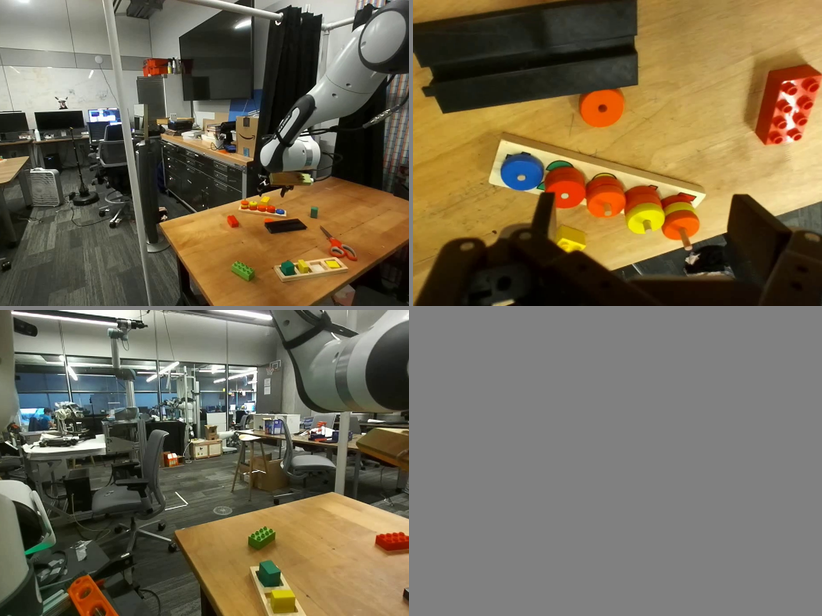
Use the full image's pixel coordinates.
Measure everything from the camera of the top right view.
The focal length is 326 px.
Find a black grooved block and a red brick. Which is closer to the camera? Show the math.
Black grooved block: pixel (528, 49), depth ≈ 22.2 cm
Red brick: pixel (789, 105), depth ≈ 26.1 cm
Compare the depths: 22.2 < 26.1
Answer: black grooved block
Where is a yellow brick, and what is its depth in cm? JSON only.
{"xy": [571, 238], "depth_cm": 35.8}
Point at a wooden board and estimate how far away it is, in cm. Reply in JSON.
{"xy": [587, 165], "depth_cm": 30.0}
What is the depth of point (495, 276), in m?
0.111
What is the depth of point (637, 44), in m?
0.240
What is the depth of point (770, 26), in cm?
23.9
